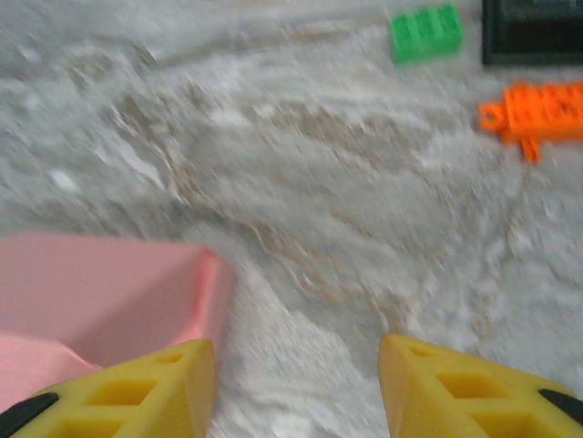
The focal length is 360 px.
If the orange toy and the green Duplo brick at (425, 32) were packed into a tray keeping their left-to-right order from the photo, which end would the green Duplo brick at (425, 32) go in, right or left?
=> Left.
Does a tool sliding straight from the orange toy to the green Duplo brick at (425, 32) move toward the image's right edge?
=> No.
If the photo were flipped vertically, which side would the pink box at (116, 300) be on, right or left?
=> Left.
